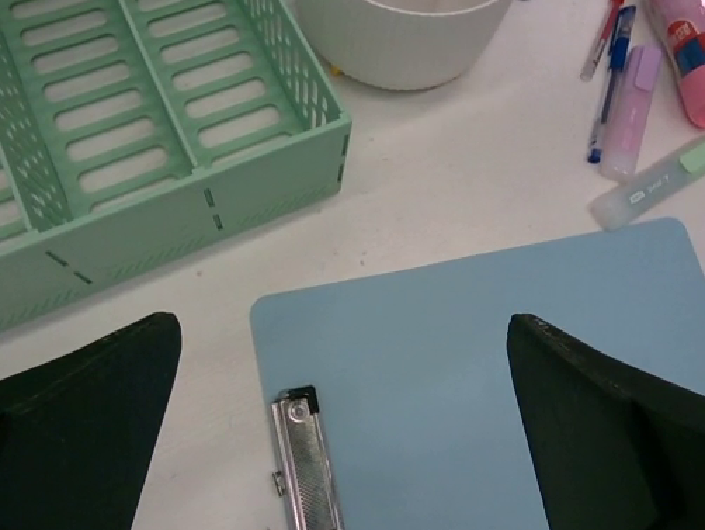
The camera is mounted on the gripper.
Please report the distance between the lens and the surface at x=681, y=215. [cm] 38.6
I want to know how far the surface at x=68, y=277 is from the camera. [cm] 29.6
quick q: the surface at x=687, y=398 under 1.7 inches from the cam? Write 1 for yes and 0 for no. 0
